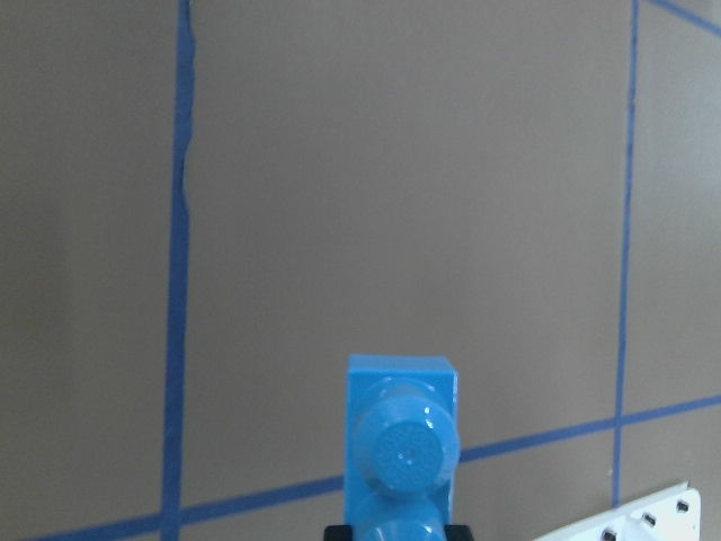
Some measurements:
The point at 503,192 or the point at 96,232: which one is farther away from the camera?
The point at 503,192 is further away.
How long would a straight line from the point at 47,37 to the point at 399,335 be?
It's about 26.0 cm.
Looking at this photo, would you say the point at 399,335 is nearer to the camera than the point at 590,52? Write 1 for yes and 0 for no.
1
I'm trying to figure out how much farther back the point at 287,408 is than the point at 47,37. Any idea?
The gap is 6.9 cm.
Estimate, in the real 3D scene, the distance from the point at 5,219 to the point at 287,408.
approx 17.9 cm
